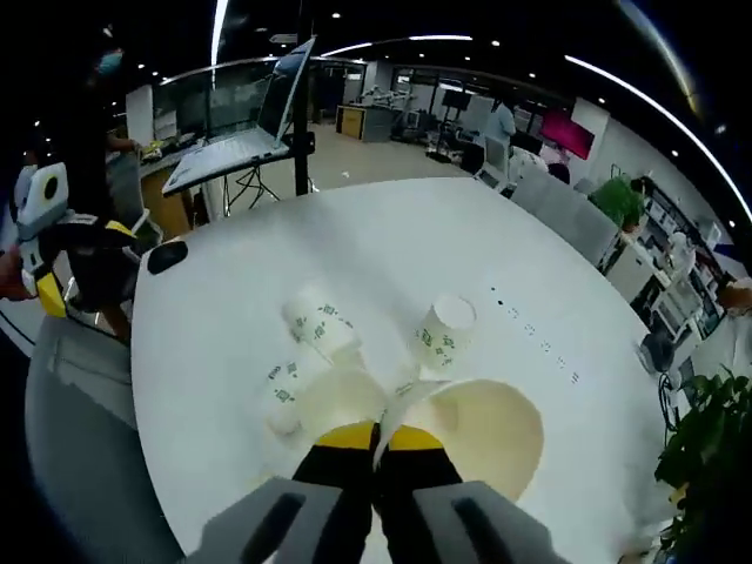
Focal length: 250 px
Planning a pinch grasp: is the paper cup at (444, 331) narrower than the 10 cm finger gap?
yes
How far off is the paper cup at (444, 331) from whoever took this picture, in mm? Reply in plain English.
Seen from the camera, the paper cup at (444, 331) lies at a depth of 259 mm.
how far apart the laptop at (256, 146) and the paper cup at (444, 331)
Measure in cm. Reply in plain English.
Between the laptop at (256, 146) and the paper cup at (444, 331), the distance is 53.2 cm.
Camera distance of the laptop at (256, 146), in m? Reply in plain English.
The depth of the laptop at (256, 146) is 0.423 m.
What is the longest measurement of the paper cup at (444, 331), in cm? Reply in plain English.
Taking its longest dimension, the paper cup at (444, 331) measures about 9.3 cm.
